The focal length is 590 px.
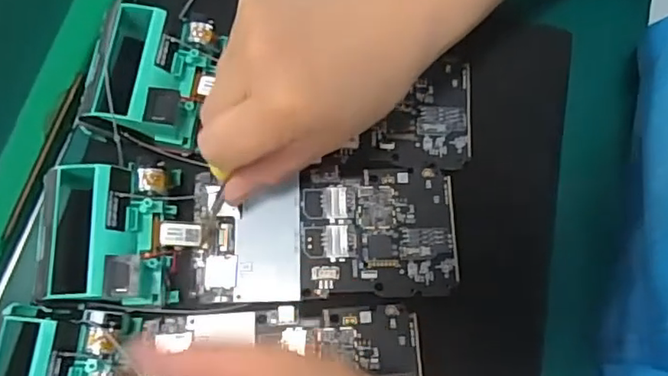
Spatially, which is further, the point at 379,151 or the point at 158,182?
the point at 379,151

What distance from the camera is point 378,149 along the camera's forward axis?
310 millimetres

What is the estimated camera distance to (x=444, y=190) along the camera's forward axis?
30.3 cm

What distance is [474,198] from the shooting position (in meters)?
0.332

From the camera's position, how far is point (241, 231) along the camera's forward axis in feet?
0.975

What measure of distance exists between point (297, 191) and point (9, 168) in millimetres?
152

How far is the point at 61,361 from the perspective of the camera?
0.252 meters

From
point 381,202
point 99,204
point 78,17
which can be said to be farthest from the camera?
point 78,17

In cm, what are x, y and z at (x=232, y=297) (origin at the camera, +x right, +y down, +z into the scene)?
(-5.0, 5.3, 28.7)

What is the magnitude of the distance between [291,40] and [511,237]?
17.1 cm

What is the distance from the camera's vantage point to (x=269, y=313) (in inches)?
11.25

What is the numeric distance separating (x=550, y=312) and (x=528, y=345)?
0.022 metres

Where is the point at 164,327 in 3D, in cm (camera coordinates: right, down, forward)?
(-8.2, 6.7, 28.4)

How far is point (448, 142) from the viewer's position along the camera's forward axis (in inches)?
12.20

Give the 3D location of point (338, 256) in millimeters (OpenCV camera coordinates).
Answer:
(2, 34, 292)

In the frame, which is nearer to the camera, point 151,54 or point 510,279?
point 151,54

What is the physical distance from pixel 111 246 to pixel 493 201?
0.659ft

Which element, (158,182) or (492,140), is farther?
(492,140)

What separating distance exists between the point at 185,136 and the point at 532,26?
0.203 m

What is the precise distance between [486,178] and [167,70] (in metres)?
0.180

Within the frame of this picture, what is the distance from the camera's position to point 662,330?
256 millimetres

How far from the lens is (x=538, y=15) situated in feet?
1.100

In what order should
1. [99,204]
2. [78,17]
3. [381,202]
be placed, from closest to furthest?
1. [99,204]
2. [381,202]
3. [78,17]
